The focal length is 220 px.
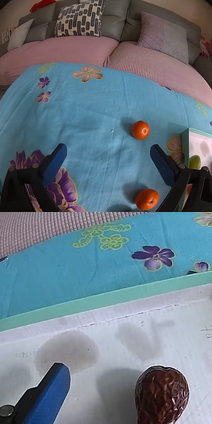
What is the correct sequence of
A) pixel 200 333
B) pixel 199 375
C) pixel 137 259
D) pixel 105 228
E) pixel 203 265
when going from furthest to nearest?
pixel 105 228
pixel 137 259
pixel 203 265
pixel 200 333
pixel 199 375

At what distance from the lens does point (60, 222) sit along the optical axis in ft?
1.145

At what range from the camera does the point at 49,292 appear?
0.775 ft

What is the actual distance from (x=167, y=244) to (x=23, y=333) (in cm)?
18.8

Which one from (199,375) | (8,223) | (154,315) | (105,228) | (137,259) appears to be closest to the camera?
(199,375)

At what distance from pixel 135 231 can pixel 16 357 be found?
21.1 cm

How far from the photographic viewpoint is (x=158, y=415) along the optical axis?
11.5 cm

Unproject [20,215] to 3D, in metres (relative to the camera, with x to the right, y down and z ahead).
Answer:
(-0.191, -0.208, 0.401)

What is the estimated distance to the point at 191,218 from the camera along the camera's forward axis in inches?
10.48

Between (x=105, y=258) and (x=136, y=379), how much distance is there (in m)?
0.150

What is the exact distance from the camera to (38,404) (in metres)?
0.084

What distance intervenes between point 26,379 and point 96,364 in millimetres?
65

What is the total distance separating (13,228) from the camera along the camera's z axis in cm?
37.7

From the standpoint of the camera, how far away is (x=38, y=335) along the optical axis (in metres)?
0.202

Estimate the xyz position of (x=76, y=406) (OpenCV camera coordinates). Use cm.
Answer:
(-2.4, 6.7, 15.5)

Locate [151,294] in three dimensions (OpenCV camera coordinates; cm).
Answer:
(3.7, -1.9, 17.8)

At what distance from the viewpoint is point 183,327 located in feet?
0.565

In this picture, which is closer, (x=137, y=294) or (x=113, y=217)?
(x=137, y=294)

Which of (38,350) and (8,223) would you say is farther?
(8,223)

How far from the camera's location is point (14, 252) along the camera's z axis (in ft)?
1.054

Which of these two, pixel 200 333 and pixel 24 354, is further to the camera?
pixel 24 354

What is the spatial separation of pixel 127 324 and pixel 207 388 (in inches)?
3.39

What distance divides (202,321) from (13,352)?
0.584 feet
